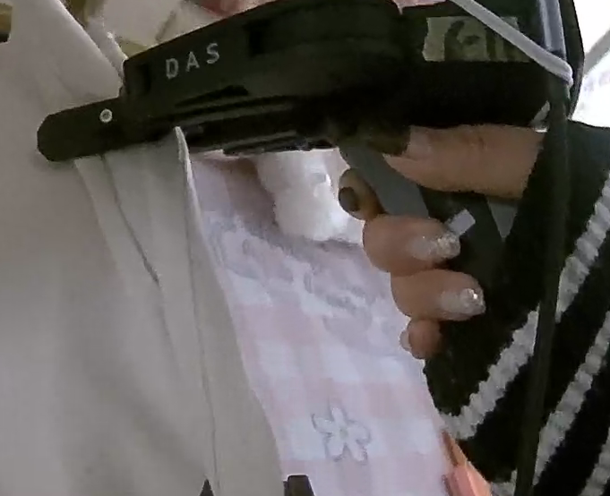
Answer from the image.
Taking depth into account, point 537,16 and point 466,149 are forty-three millimetres apart.
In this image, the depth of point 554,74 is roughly one hundred sixty-three millimetres.
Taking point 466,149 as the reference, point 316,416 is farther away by one hundred eighty-three millimetres.
